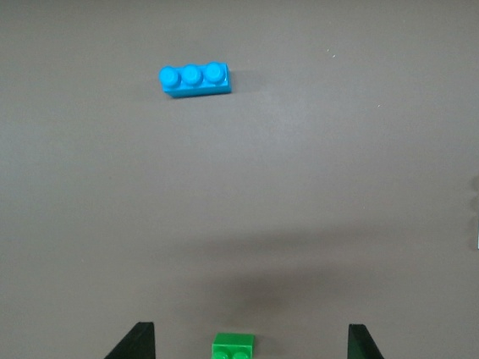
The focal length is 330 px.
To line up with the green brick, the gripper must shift left.
